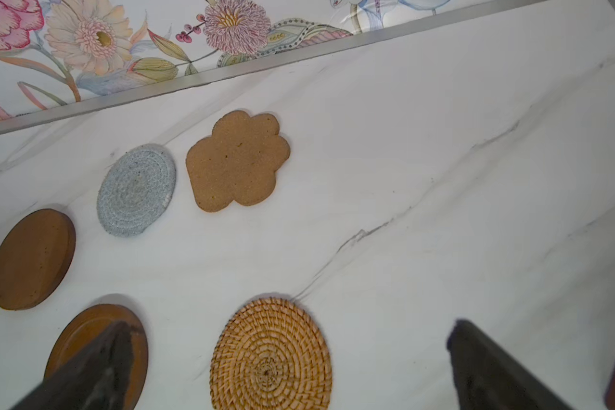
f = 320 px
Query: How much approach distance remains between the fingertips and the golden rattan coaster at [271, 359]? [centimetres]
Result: 11.5 centimetres.
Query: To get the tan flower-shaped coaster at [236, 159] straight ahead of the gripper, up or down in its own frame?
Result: Down.
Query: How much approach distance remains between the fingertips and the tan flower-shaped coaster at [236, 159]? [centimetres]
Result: 26.5 centimetres.
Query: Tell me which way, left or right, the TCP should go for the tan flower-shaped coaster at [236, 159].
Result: Left.
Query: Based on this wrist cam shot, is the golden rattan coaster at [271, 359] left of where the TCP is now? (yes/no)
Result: Yes.
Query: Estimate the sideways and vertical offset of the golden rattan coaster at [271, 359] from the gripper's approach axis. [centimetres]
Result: Left: 1.6 centimetres, down: 18.1 centimetres.
